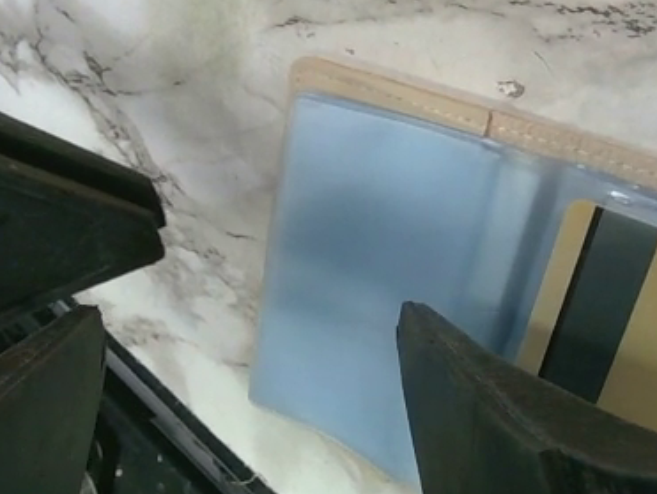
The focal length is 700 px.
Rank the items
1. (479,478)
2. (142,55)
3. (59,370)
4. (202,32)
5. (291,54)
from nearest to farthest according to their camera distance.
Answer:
(479,478)
(59,370)
(291,54)
(202,32)
(142,55)

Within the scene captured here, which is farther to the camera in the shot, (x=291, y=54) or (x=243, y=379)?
(x=243, y=379)

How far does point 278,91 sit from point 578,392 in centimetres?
11.1

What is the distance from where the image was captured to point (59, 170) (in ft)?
0.517

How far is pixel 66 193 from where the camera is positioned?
5.69 inches

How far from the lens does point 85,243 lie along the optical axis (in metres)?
0.151

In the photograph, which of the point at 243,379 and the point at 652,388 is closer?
the point at 652,388

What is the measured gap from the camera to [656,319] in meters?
0.136

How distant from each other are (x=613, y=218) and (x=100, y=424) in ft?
0.783

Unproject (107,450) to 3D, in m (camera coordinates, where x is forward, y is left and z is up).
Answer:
(0.298, 0.097, -0.089)

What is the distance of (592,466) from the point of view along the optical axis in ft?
0.206

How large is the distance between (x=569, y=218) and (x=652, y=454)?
3.13 inches

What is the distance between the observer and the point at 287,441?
22.3 cm

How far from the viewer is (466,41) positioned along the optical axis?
0.159 metres

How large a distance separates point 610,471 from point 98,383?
11.0cm

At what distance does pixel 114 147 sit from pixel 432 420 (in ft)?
0.589

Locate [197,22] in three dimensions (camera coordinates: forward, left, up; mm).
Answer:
(212, 41, 70)

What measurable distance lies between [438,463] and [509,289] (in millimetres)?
55

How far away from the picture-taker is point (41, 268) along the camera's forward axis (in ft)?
0.494

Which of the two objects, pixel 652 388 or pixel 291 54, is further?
pixel 291 54

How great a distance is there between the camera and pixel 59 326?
12.5 centimetres

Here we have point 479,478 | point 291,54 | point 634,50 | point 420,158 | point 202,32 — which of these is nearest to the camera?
point 479,478

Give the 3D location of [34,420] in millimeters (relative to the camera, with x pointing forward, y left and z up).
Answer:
(102, 44, -26)
